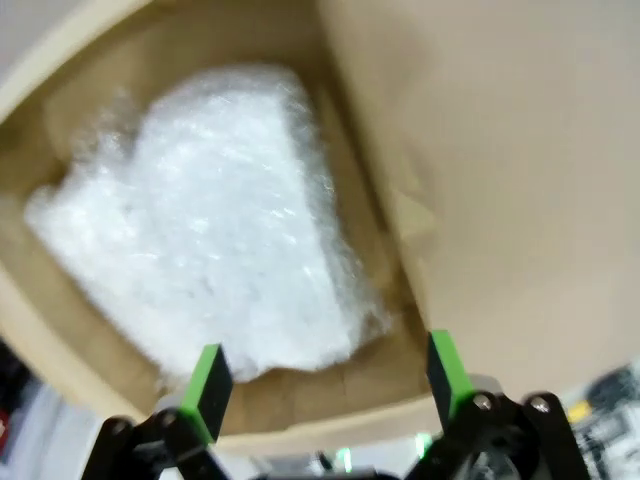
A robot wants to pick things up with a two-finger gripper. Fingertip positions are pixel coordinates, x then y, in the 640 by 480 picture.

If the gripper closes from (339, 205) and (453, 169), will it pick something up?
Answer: Yes

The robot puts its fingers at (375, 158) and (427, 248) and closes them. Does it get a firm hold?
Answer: No

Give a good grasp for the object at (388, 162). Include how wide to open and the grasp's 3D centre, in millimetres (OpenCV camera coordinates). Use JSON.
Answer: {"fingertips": [[358, 201], [436, 176]], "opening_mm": 36, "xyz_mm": [32, -25, 157]}

